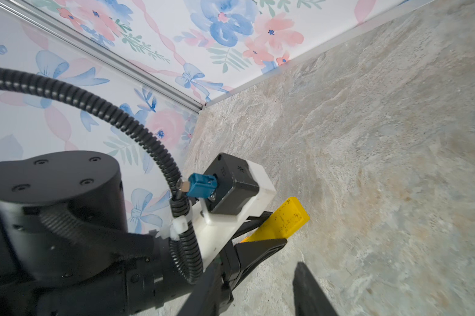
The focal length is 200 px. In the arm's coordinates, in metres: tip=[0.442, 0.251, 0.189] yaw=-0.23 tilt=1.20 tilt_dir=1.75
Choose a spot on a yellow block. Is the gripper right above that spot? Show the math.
Yellow block: pixel (289, 218)
Where the gripper would land: (388, 285)
Error right in the picture ~ -0.067 m
Error up in the picture ~ 0.061 m
Picture right, in the arm's axes = (cos(yaw), sin(yaw)) = (cos(-0.23), sin(-0.23)) = (0.974, -0.228)
Picture up, in the arm's axes = (-sin(yaw), cos(yaw)) = (0.228, 0.974)
Move = error right * picture right + error up * picture up = -0.067 * (0.974, -0.228) + 0.061 * (0.228, 0.974) = (-0.051, 0.075) m
New position = tip + move = (0.442, 0.251) + (-0.051, 0.075) = (0.391, 0.326) m
Length of the move = sqrt((-0.051)**2 + 0.075**2) = 0.091 m
Lined up (within 0.02 m)? 0.091 >= 0.02, so no
